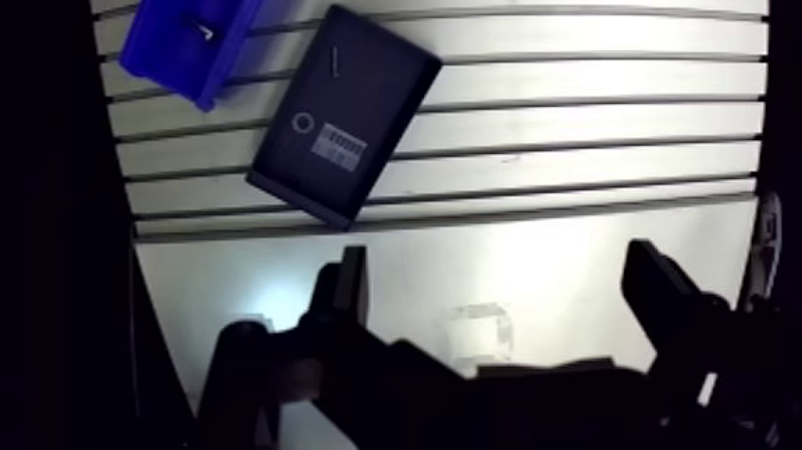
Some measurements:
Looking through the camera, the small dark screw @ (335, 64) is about 0.533 meters away.
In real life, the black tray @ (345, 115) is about 0.210 meters long.
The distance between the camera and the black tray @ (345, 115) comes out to 0.554 meters.
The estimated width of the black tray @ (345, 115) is 0.128 meters.
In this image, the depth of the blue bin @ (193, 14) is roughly 0.518 meters.
